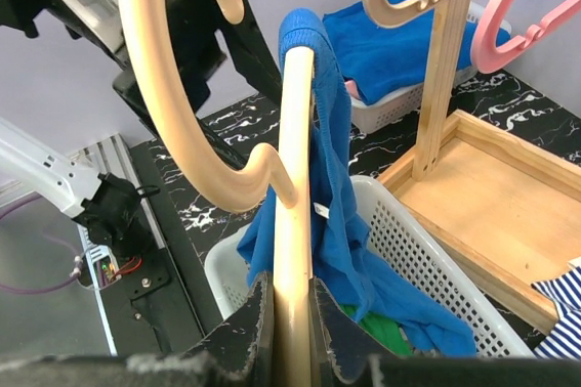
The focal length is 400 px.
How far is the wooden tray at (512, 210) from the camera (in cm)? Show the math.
True size ≈ 28.8 cm
Edges: (401, 157), (577, 256)
Size in the image = sqrt((577 - 401)^2 + (256 - 157)^2) = 202 px
Depth = focal length * true size / size in the image = 400 * 28.8 / 202 = 57.0 cm
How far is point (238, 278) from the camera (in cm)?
54.0
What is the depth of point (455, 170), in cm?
67.4
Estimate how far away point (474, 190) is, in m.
0.645
